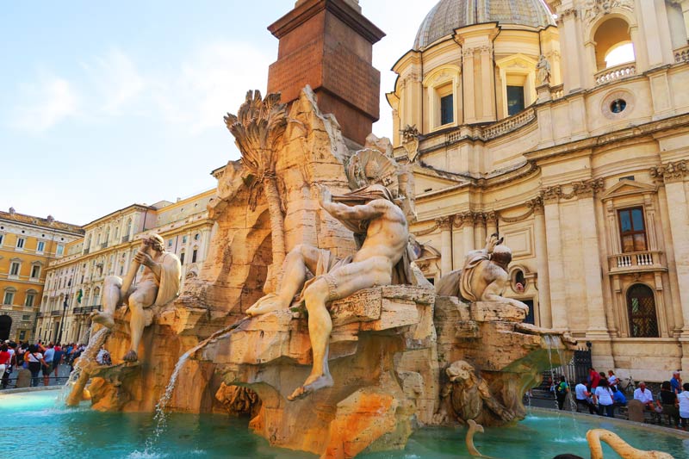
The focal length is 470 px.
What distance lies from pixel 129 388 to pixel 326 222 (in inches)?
160

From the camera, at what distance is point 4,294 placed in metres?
50.0

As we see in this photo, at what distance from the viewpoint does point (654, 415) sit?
9.18 meters

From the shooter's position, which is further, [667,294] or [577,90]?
[577,90]

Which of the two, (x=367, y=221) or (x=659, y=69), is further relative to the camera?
(x=659, y=69)

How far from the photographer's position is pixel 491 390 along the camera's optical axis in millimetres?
6527

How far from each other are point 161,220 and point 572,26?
36.3 meters

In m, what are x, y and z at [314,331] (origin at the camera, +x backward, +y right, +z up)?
(-4.33, -0.27, -0.94)

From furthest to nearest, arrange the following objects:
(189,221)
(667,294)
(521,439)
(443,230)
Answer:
(189,221)
(443,230)
(667,294)
(521,439)

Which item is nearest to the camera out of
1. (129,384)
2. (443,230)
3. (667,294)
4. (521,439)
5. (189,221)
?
(521,439)

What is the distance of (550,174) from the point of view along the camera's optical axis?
20766 mm

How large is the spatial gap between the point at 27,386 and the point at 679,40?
26.5 m

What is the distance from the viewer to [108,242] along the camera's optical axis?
4631cm

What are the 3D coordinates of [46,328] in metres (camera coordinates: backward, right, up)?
(-49.59, -31.53, -10.50)

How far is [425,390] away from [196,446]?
284 cm

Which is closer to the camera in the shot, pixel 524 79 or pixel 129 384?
pixel 129 384

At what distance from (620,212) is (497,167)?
7.54 m

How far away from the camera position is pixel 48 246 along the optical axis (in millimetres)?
54781

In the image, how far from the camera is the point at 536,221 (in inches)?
842

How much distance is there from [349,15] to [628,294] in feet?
52.3

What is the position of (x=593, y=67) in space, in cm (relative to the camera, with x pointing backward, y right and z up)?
(-2144, 1142, 742)

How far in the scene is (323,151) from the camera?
252 inches

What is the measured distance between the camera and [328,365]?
15.6 ft
